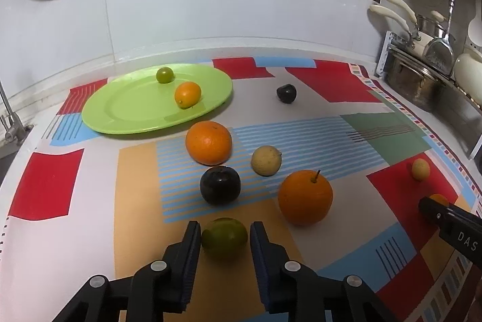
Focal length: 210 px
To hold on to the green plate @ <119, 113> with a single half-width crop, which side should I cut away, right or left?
right
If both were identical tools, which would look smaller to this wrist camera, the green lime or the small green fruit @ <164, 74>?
the small green fruit
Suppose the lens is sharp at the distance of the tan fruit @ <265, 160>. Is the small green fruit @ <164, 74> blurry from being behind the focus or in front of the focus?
behind the focus
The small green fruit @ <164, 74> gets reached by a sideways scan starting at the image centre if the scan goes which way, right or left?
left
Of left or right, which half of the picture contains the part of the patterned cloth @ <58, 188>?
left
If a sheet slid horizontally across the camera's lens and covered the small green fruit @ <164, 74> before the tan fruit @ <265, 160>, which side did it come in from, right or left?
left
